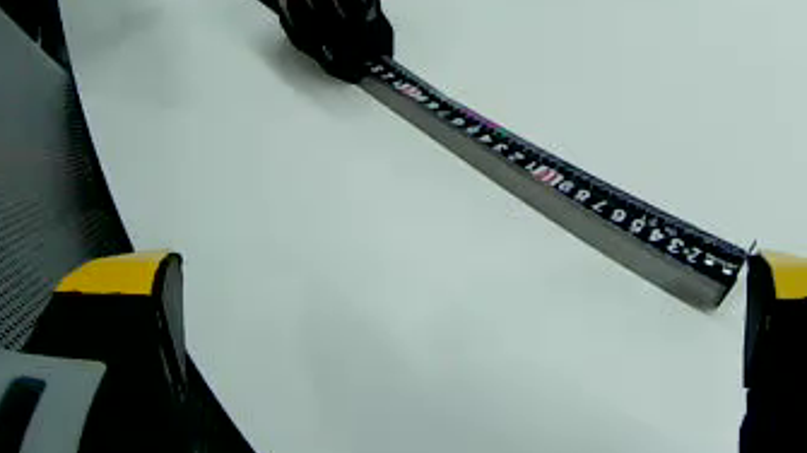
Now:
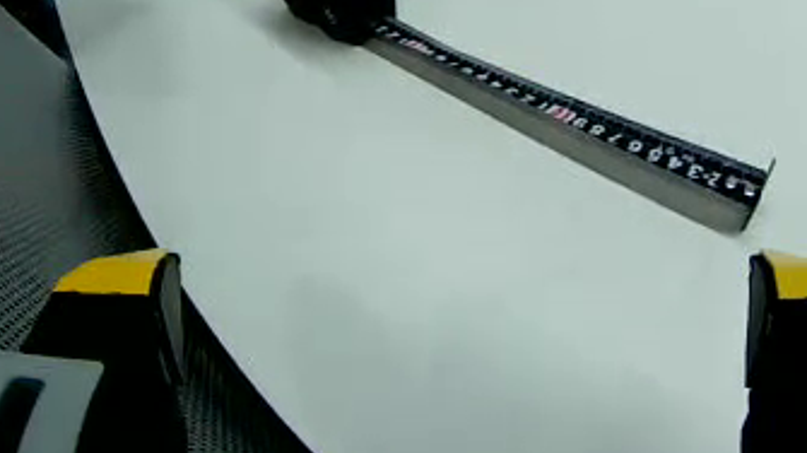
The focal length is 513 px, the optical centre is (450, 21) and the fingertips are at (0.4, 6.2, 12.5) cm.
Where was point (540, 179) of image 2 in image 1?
[522, 241]
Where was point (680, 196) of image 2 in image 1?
[660, 269]
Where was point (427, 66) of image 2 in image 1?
[419, 112]
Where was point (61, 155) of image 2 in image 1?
[55, 172]
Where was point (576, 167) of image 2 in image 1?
[561, 232]
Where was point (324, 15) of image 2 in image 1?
[320, 51]
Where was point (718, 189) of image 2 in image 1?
[697, 266]
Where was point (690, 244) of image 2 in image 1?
[663, 317]
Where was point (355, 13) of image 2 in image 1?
[351, 52]
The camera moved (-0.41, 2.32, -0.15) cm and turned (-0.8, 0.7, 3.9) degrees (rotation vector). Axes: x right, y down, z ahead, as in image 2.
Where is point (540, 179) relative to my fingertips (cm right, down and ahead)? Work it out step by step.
Same point in image 1: (522, 241)
Lens distortion: too large to triangulate
Depth by eye ~ 22.3 cm
Right of the camera ~ 4.1 cm
Down from the camera ~ 7.2 cm
Offset = (right, down, depth) - fingertips = (4.1, 7.2, 22.3) - (0.4, 6.2, 12.5) = (3.7, 1.0, 9.8) cm
If I closed now, would that point be between the fingertips? no
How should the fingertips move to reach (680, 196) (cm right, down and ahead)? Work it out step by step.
Same point in image 1: (660, 269)
Lens distortion: too large to triangulate
Depth by eye ~ 19.5 cm
Right of the camera ~ 9.8 cm
Down from the camera ~ 7.5 cm
Offset = (right, down, depth) - fingertips = (9.8, 7.5, 19.5) - (0.4, 6.2, 12.5) = (9.4, 1.3, 7.0) cm
If I closed now, would that point be between the fingertips? no
